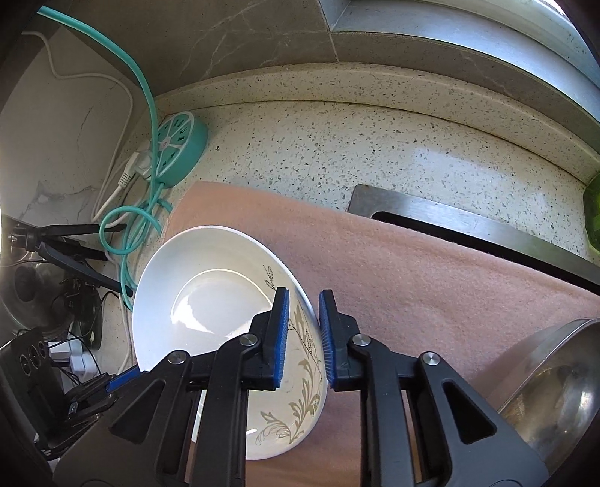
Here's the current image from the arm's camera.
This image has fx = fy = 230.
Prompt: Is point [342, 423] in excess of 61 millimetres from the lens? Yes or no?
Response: yes

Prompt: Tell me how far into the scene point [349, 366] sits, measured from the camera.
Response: 7.0 centimetres

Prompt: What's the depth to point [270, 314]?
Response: 10.0 centimetres

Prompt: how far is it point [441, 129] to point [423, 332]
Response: 18.1 centimetres

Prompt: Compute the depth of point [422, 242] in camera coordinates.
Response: 13.3 centimetres

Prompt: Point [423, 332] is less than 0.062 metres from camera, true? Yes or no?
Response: no

